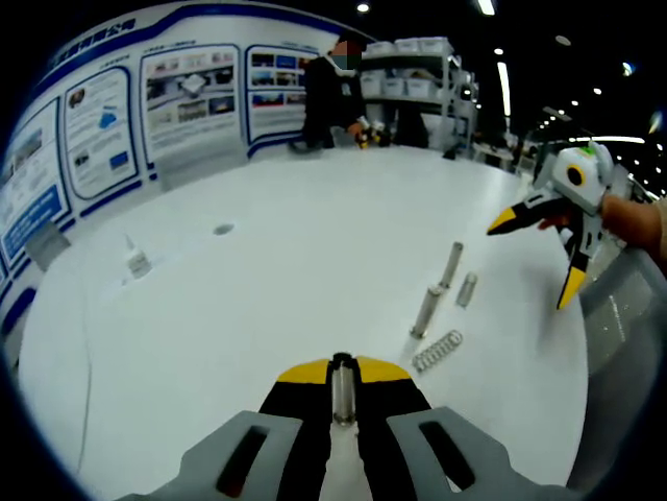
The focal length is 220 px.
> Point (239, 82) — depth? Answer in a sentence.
I'd estimate 56.6 in.
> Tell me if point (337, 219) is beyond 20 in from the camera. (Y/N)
N
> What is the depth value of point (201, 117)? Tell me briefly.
Roughly 54.1 in.
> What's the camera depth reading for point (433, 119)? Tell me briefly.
About 74.7 in from the camera.
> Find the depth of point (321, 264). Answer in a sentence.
The depth is 11.1 in.
